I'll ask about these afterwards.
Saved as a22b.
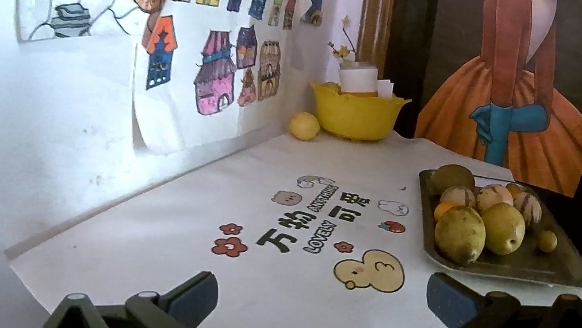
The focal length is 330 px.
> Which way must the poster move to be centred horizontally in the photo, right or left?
left
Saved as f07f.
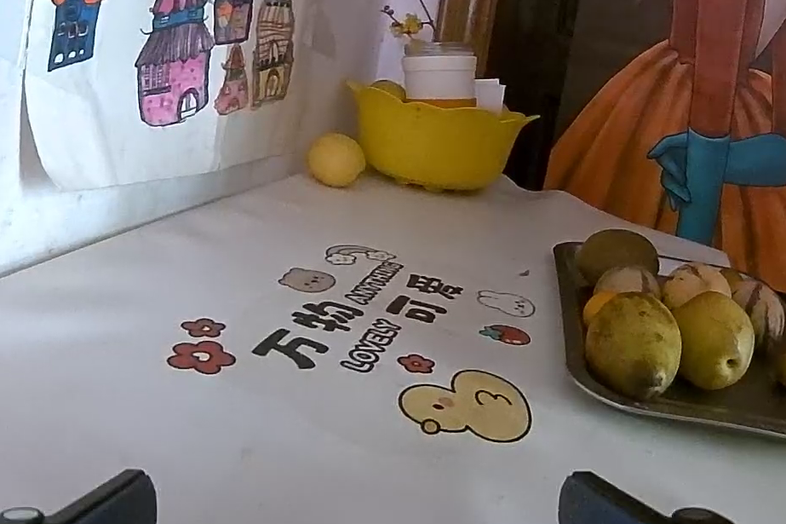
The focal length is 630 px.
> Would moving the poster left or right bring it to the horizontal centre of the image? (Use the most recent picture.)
right
